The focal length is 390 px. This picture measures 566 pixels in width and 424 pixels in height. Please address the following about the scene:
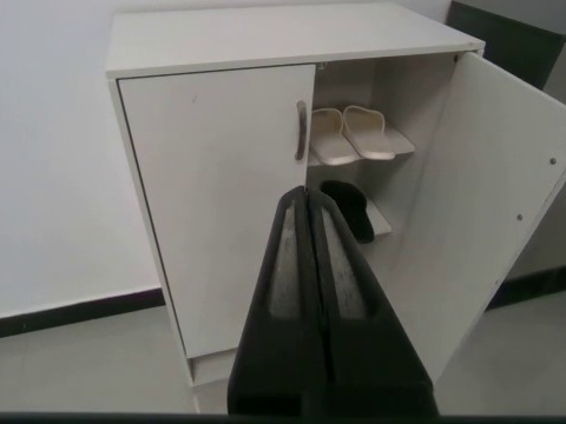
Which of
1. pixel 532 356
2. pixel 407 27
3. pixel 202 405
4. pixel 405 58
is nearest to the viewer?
pixel 407 27

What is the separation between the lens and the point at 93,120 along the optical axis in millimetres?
745

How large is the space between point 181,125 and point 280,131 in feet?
0.46

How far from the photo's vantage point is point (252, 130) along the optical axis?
0.54m

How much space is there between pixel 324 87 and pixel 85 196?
575mm

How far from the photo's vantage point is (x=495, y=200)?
1.896 ft

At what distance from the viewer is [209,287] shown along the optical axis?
71.8 centimetres

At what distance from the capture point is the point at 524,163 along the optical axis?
52.1cm

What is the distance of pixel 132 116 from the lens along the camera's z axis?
0.47 meters

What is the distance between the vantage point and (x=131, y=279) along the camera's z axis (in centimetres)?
103.7

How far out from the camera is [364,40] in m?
0.55

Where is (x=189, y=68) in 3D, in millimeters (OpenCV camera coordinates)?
(-112, -169, 457)

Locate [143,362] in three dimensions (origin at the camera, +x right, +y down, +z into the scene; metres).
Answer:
(-0.367, 0.394, 0.996)

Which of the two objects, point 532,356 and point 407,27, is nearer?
point 407,27

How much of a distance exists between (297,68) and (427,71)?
295mm

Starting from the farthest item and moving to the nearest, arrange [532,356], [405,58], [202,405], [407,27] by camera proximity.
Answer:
[532,356], [202,405], [405,58], [407,27]

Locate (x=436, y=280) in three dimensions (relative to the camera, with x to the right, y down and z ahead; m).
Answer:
(0.294, 0.133, 0.749)

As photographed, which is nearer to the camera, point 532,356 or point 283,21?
point 283,21

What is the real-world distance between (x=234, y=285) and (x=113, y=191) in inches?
14.11

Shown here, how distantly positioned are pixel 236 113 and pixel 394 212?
19.19 inches

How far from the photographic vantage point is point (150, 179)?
52.9 cm

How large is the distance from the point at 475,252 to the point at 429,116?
0.819 ft

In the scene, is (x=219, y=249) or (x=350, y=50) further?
(x=219, y=249)
